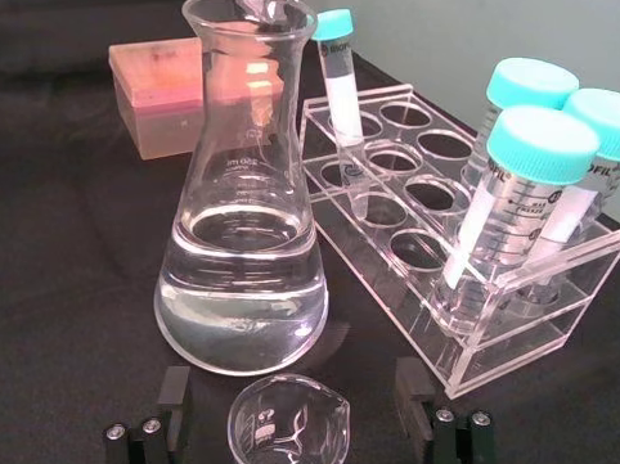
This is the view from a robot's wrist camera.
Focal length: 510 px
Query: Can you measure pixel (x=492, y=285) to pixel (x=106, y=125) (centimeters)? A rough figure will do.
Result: Around 31 cm.
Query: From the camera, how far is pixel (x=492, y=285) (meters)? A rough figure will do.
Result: 0.20 m from the camera.
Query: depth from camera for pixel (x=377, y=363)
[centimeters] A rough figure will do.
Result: The depth is 25 cm.
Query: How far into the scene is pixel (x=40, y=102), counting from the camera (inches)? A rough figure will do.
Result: Roughly 16 in from the viewpoint.
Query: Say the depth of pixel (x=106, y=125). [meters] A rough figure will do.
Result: 0.38 m.
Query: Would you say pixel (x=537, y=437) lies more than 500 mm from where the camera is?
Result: nope
